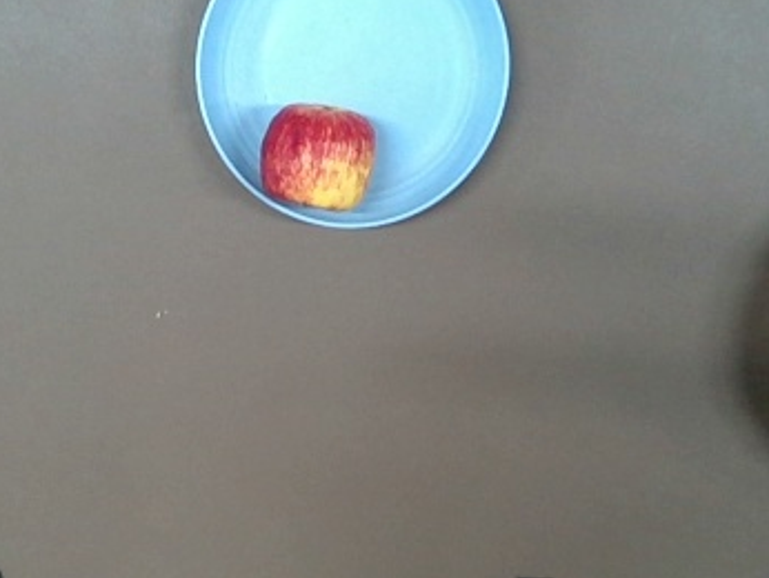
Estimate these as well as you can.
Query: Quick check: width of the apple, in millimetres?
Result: Maybe 68 mm.
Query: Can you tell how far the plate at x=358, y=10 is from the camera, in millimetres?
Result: The depth is 554 mm.
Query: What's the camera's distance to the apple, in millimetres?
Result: Maybe 516 mm.
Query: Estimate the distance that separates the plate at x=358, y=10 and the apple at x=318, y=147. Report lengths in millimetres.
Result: I get 106 mm.
